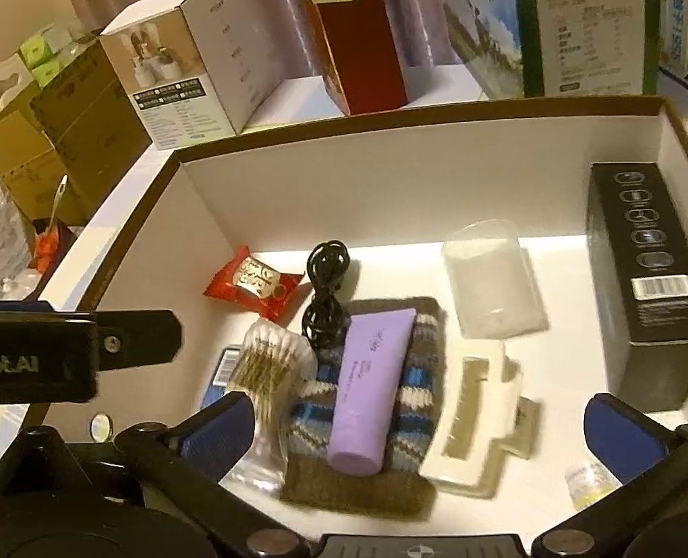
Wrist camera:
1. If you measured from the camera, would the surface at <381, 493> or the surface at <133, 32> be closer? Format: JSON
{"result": "surface at <381, 493>"}
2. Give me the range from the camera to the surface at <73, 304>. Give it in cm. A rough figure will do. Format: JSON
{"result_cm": 48}
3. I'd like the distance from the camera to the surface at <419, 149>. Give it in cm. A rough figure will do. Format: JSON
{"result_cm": 31}
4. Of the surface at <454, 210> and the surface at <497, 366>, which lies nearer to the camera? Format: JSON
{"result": "surface at <497, 366>"}
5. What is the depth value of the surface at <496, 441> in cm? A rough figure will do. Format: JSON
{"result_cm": 24}
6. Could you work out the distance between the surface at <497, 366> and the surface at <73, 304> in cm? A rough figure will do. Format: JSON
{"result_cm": 43}
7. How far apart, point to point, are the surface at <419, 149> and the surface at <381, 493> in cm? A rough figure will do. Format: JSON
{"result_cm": 21}
